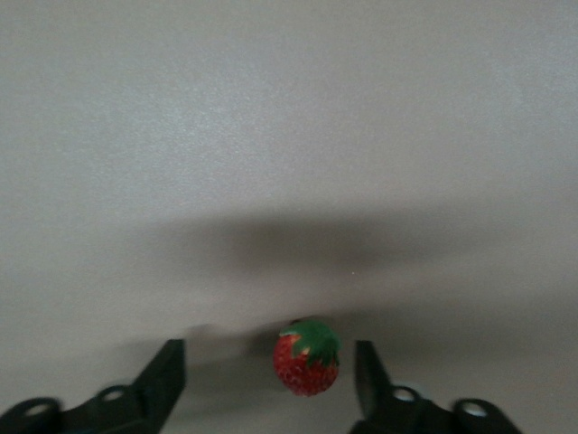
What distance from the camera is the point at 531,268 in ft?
0.580

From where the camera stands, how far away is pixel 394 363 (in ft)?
0.577

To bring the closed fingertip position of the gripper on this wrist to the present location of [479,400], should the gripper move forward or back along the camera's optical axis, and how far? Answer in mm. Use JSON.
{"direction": "back", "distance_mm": 61}

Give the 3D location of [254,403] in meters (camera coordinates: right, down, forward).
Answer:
(-0.019, 0.090, 0.172)

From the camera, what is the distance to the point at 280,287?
0.168 m

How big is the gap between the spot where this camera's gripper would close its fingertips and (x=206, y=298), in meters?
0.039

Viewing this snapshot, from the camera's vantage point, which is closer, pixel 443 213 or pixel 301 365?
pixel 301 365

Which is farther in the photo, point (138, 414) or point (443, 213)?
point (443, 213)

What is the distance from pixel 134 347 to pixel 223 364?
43 millimetres

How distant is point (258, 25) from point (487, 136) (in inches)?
4.71

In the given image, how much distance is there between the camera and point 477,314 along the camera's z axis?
17.7cm

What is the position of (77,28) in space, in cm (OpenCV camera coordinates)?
(-9.3, -8.4, 15.1)

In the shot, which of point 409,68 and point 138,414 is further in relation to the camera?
point 409,68

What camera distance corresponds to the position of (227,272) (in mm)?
166

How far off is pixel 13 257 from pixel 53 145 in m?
0.054

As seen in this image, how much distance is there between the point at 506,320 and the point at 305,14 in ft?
0.589

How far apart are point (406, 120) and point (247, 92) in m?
0.075

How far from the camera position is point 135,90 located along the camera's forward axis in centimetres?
15.5

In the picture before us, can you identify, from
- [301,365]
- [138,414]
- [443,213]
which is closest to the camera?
[138,414]

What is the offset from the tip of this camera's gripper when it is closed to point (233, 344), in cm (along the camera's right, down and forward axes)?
(-1.8, -0.2, 0.5)

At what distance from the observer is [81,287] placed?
0.161m

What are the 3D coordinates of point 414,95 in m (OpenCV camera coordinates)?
(0.058, -0.059, 0.164)

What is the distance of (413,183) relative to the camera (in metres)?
0.168

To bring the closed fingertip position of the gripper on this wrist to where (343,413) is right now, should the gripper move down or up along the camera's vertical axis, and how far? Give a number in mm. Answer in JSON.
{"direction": "down", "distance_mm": 36}

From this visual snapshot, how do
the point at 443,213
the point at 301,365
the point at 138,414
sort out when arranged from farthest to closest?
the point at 443,213
the point at 301,365
the point at 138,414

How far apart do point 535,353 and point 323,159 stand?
0.150m

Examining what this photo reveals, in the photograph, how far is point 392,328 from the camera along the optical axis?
0.174 metres
